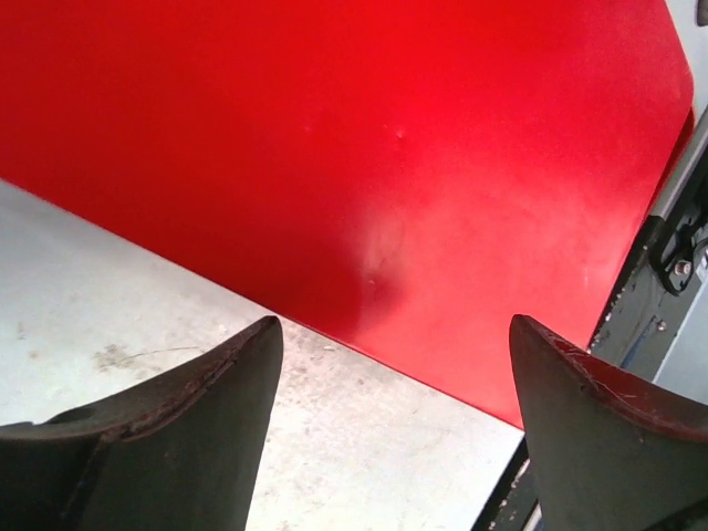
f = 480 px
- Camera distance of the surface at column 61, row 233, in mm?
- 169 millimeters
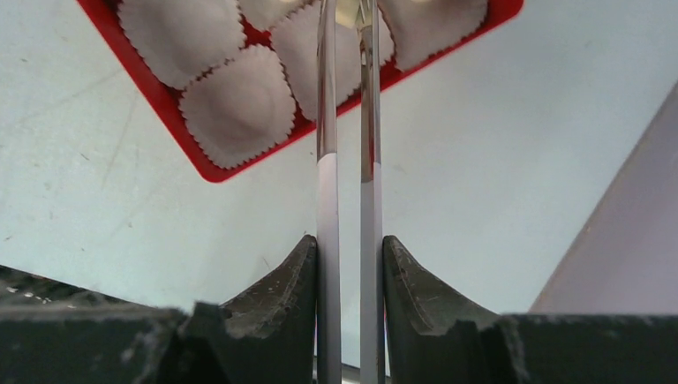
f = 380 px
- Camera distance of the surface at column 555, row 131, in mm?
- 347 millimeters
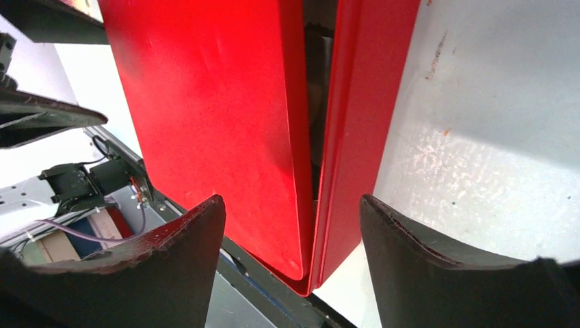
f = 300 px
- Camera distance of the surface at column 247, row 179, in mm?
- 180 millimeters
